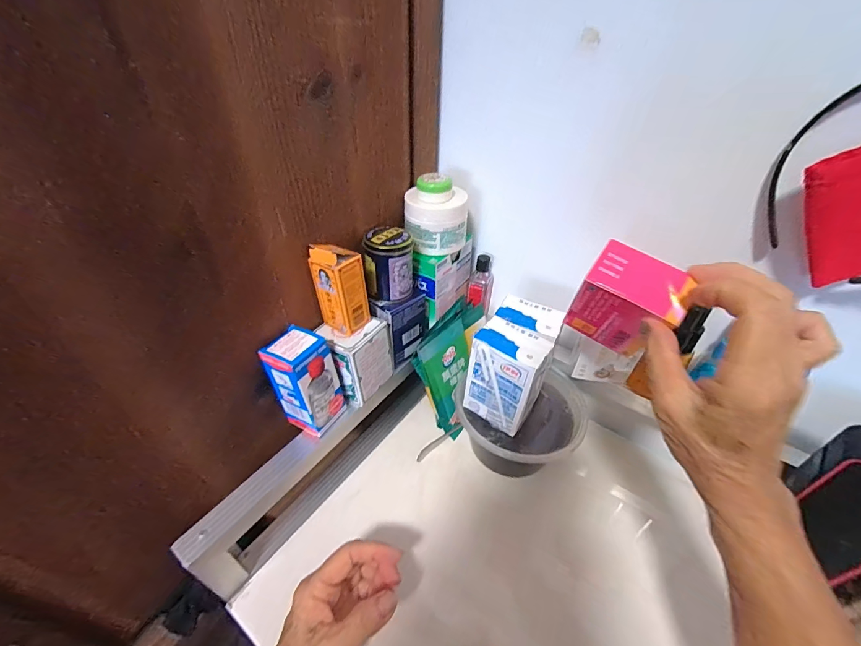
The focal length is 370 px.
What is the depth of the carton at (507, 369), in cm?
36.8
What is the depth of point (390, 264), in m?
0.36
